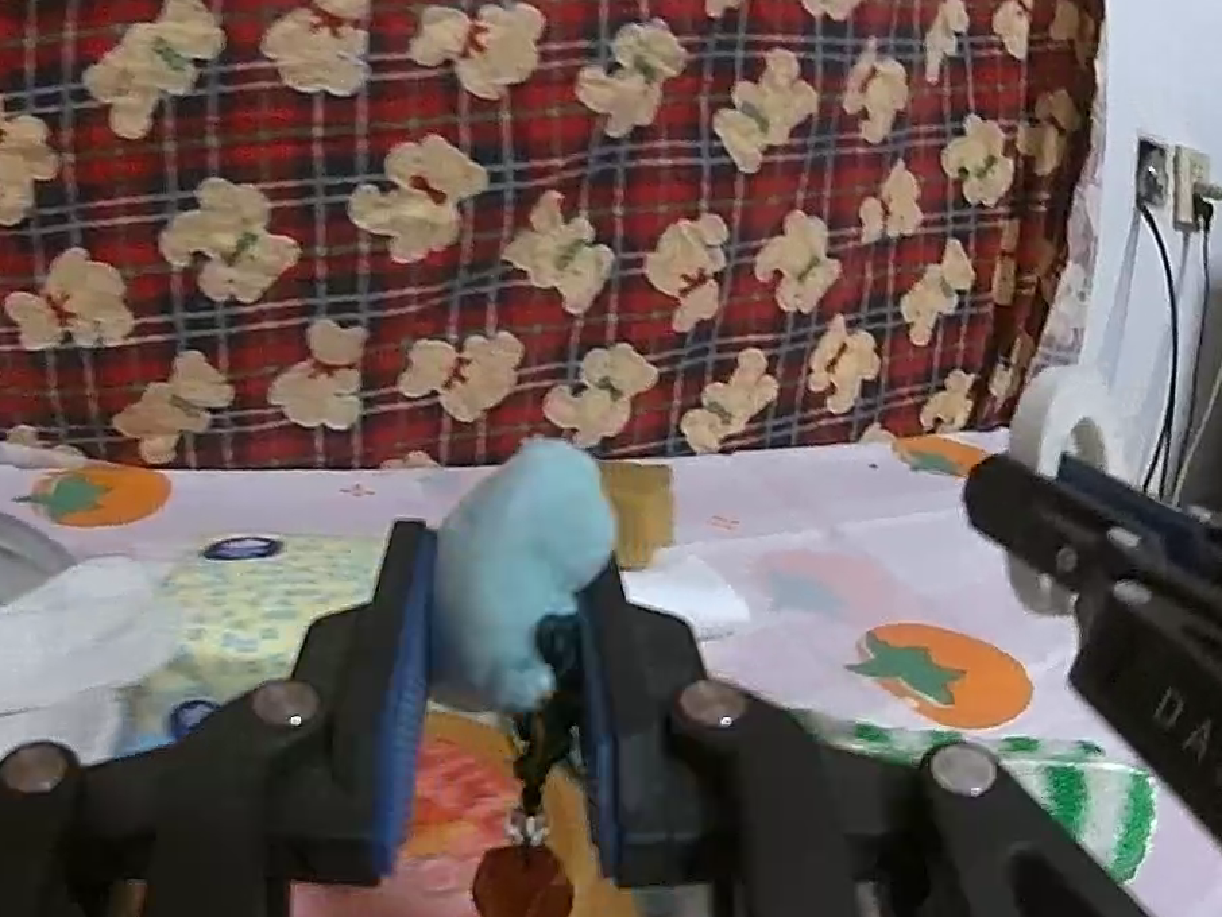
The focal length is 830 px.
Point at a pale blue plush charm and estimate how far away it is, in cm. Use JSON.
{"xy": [526, 540], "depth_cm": 10.4}
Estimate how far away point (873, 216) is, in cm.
57.9
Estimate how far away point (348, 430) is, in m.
0.52
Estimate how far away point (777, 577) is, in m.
0.40
